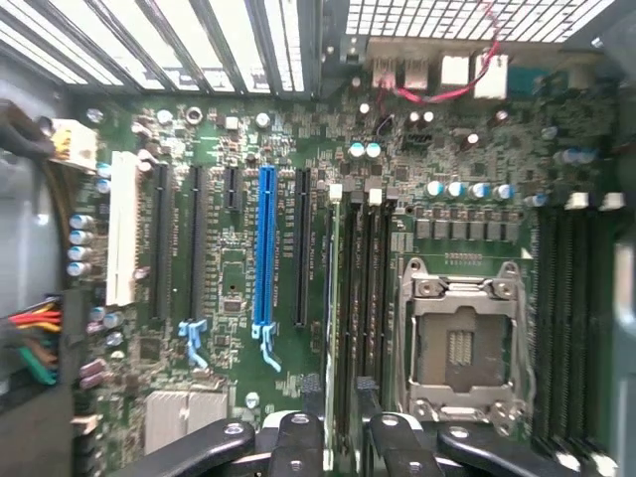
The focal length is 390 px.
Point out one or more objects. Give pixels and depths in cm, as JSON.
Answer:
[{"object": "ram", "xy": [331, 298], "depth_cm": 23.0}]

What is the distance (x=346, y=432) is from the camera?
228 millimetres

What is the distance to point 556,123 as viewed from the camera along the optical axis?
0.776 ft

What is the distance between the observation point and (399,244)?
235mm

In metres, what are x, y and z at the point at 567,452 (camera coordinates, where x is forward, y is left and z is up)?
(0.222, -0.144, -0.120)

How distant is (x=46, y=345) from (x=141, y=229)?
7.9cm

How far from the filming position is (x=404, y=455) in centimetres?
8.7

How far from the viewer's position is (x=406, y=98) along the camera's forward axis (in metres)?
0.235

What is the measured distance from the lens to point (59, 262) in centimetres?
23.0

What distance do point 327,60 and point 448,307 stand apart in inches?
6.17

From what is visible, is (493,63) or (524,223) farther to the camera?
(524,223)

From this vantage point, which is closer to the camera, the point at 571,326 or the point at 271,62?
the point at 271,62

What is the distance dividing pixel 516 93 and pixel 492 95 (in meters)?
0.039

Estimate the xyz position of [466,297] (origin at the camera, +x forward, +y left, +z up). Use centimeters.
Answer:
(22.7, -8.7, -3.2)

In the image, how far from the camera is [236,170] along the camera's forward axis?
22.4 centimetres

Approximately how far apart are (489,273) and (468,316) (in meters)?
0.029

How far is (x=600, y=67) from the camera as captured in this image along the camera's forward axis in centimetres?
21.9
